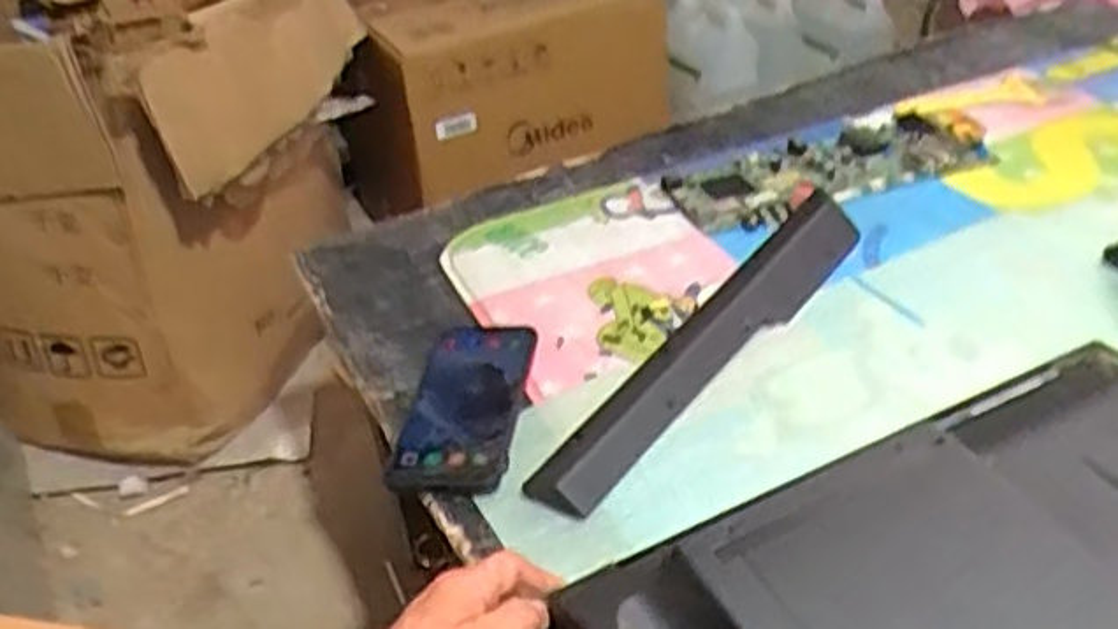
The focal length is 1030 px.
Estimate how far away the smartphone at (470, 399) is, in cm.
72.2
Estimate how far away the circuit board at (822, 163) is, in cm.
95.5
